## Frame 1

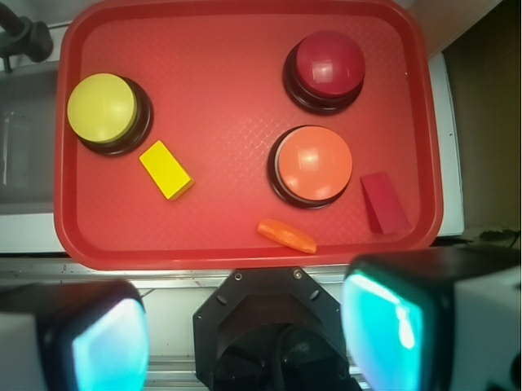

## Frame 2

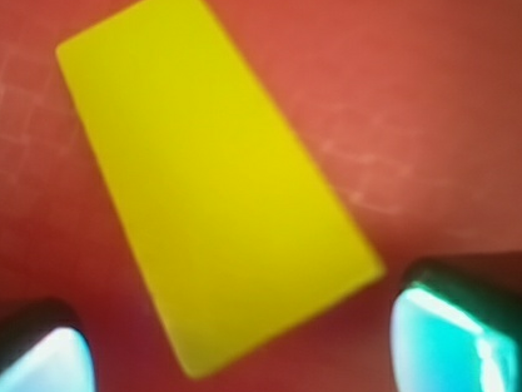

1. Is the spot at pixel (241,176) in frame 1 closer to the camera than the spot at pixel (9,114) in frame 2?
no
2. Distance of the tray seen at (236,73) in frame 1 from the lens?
0.307m
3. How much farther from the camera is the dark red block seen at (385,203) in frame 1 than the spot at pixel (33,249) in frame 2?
0.195m
